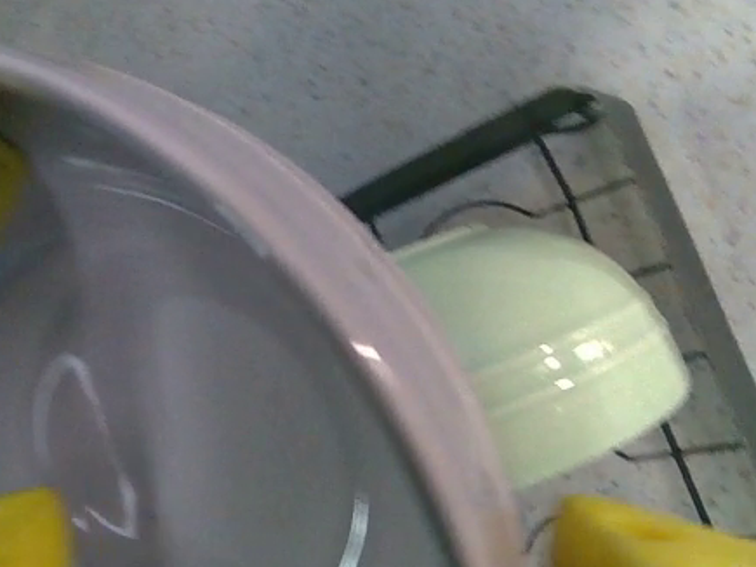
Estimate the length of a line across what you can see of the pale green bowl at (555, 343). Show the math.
Actual size ≈ 7.1 cm
Edges: (499, 228), (613, 449)
Size in the image = sqrt((613 - 499)^2 + (449 - 228)^2) = 249 px
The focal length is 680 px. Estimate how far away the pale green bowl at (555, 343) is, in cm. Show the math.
Distance from the camera = focal length * actual size / size in the image = 680 * 7.1 / 249 = 19.4 cm
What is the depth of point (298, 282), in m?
0.069
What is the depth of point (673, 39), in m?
0.264
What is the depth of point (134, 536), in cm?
14.2
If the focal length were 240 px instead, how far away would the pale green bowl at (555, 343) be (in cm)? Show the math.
Distance from the camera = focal length * actual size / size in the image = 240 * 7.1 / 249 = 6.8 cm
